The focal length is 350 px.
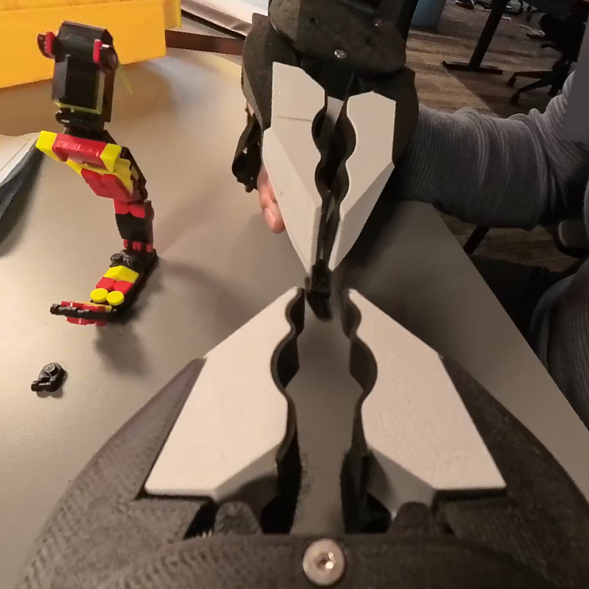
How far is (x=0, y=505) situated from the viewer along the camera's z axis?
0.135 meters

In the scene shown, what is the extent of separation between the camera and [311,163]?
153mm

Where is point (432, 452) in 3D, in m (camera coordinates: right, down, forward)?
(0.028, 0.033, 0.065)

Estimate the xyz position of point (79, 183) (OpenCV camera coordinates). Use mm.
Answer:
(-148, -74, 270)

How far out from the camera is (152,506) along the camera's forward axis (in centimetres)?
6.0

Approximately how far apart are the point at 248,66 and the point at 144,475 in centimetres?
17.1

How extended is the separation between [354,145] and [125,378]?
0.156 m

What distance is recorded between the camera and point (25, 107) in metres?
0.328

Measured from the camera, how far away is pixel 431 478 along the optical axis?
60 mm

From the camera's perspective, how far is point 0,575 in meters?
0.121

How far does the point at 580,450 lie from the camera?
0.166 meters

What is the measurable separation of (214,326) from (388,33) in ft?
0.609

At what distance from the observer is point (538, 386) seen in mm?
191

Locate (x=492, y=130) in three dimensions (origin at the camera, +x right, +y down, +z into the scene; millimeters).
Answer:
(174, -139, 299)

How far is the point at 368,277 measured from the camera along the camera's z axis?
0.783 feet
